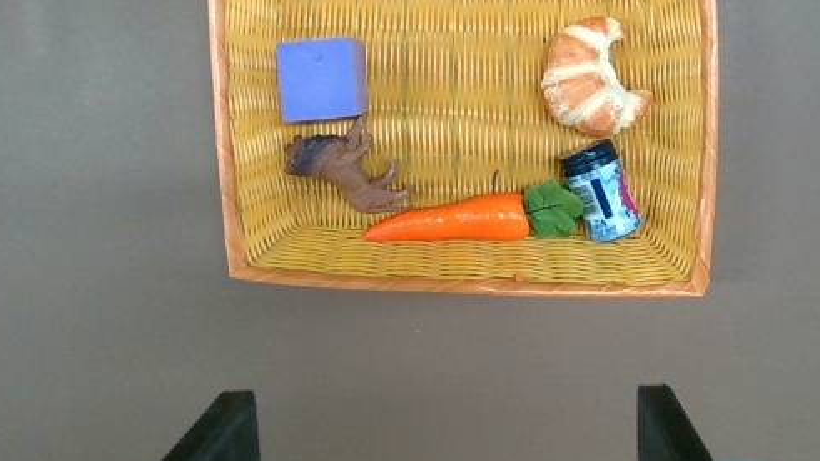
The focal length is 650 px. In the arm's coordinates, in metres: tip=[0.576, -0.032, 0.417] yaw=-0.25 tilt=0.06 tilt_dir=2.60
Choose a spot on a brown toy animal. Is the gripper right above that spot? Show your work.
Brown toy animal: pixel (344, 167)
Where the gripper would land: (501, 182)
Error right in the image ≈ -0.132 m
Error up in the image ≈ 0.018 m
Image right, in the arm's axes = (cos(yaw), sin(yaw)) = (cos(-0.25), sin(-0.25)) = (0.969, -0.247)
Image up, in the arm's axes = (-sin(yaw), cos(yaw)) = (0.247, 0.969)
Move = error right × image right + error up × image up = -0.132 × (0.969, -0.247) + 0.018 × (0.247, 0.969) = (-0.123, 0.050) m
New position = tip + move = (0.576, -0.032) + (-0.123, 0.050) = (0.453, 0.018) m
Length of the move = √((-0.123)² + 0.050²) = 0.133 m
Lined up (within 0.02 m)? 0.133 ≥ 0.02, so no
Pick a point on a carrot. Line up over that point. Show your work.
Carrot: pixel (451, 221)
Where the gripper would land: (501, 182)
Error right in the image ≈ -0.043 m
Error up in the image ≈ -0.029 m
Image right, in the arm's axes = (cos(yaw), sin(yaw)) = (cos(-0.25), sin(-0.25)) = (0.969, -0.247)
Image up, in the arm's axes = (-sin(yaw), cos(yaw)) = (0.247, 0.969)
Move = error right × image right + error up × image up = -0.043 × (0.969, -0.247) + (-0.029) × (0.247, 0.969) = (-0.049, -0.017) m
New position = tip + move = (0.576, -0.032) + (-0.049, -0.017) = (0.527, -0.049) m
Length of the move = √((-0.049)² + (-0.017)²) = 0.052 m
Lined up before moving (within 0.02 m)? 0.052 ≥ 0.02, so no
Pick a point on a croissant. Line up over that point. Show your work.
Croissant: pixel (592, 74)
Where the gripper would land: (501, 182)
Error right in the image ≈ 0.074 m
Error up in the image ≈ 0.092 m
Image right, in the arm's axes = (cos(yaw), sin(yaw)) = (cos(-0.25), sin(-0.25)) = (0.969, -0.247)
Image up, in the arm's axes = (-sin(yaw), cos(yaw)) = (0.247, 0.969)
Move = error right × image right + error up × image up = 0.074 × (0.969, -0.247) + 0.092 × (0.247, 0.969) = (0.094, 0.071) m
New position = tip + move = (0.576, -0.032) + (0.094, 0.071) = (0.670, 0.039) m
Length of the move = √(0.094² + 0.071²) = 0.118 m
Lined up before moving (within 0.02 m)? 0.118 ≥ 0.02, so no
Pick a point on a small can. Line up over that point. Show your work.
Small can: pixel (602, 189)
Where the gripper would land: (501, 182)
Error right in the image ≈ 0.082 m
Error up in the image ≈ -0.001 m
Image right, in the arm's axes = (cos(yaw), sin(yaw)) = (cos(-0.25), sin(-0.25)) = (0.969, -0.247)
Image up, in the arm's axes = (-sin(yaw), cos(yaw)) = (0.247, 0.969)
Move = error right × image right + error up × image up = 0.082 × (0.969, -0.247) + (-0.001) × (0.247, 0.969) = (0.079, -0.021) m
New position = tip + move = (0.576, -0.032) + (0.079, -0.021) = (0.655, -0.053) m
Length of the move = √(0.079² + (-0.021)²) = 0.082 m
Lined up before moving (within 0.02 m)? 0.082 ≥ 0.02, so no
